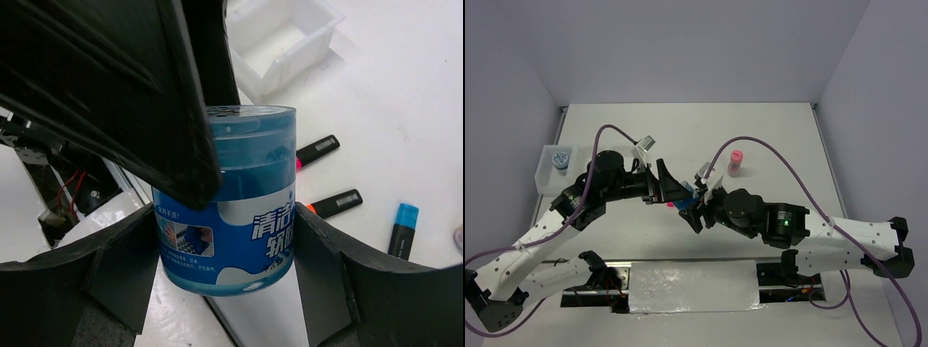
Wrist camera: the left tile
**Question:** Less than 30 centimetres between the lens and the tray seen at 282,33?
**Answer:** no

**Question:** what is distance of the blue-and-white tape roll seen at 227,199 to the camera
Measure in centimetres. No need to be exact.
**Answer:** 10

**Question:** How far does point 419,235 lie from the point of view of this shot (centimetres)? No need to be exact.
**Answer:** 39

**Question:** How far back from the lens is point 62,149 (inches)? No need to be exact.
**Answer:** 15

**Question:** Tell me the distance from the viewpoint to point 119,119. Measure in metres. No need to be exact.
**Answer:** 0.08

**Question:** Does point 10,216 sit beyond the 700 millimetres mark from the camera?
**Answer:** no

